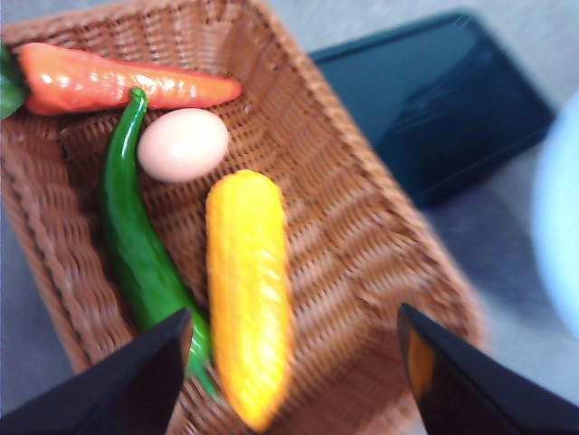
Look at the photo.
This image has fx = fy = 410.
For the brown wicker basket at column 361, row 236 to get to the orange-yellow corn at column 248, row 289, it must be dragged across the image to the left.
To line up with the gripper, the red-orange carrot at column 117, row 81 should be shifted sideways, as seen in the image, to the right.
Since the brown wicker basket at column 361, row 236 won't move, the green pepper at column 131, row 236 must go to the right in the image to meet it.
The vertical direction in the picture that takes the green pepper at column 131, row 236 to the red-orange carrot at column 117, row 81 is up.
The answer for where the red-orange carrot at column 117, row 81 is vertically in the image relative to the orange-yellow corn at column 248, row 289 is up.
